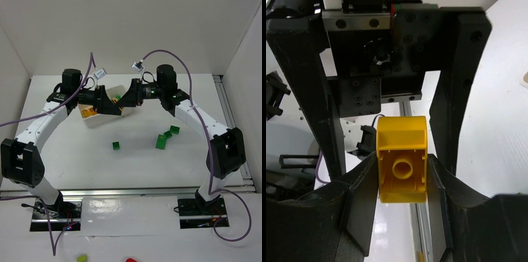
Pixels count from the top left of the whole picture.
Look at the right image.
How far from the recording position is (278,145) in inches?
97.42

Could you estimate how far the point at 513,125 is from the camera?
402 mm

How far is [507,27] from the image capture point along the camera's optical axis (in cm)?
50.2

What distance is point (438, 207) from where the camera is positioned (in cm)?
7.7

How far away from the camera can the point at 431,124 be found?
199 mm

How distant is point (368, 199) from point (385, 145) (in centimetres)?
3.7

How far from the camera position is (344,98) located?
0.176 m

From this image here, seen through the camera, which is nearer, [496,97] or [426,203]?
[496,97]

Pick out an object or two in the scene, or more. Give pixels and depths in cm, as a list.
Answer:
- yellow brick (401, 145): 13.4 cm

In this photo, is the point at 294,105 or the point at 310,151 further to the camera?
the point at 310,151

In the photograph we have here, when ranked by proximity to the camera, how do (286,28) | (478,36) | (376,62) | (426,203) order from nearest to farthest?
(286,28) < (478,36) < (376,62) < (426,203)

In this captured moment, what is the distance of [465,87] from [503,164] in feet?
0.984

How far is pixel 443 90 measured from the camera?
162 mm

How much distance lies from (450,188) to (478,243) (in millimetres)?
41

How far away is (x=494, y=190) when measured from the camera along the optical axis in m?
0.385

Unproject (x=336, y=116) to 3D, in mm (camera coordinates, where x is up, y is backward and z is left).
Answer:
(10, -151, 42)

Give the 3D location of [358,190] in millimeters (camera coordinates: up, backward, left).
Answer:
(-24, -87, 16)

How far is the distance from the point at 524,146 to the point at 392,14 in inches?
13.84
